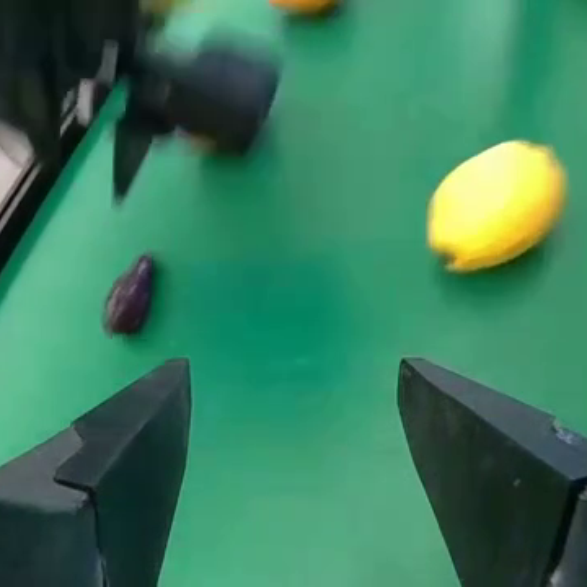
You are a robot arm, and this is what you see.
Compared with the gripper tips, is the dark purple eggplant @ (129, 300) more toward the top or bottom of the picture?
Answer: top
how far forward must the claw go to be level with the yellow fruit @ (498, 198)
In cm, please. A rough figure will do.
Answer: 14
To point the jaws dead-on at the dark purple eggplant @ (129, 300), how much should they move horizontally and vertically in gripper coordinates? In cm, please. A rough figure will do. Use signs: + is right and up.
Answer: [-8, -5]
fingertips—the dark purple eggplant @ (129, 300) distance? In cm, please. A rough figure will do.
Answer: 21
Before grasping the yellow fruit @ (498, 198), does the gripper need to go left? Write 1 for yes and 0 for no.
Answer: 0
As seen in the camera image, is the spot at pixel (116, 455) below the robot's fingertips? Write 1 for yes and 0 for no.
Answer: 1
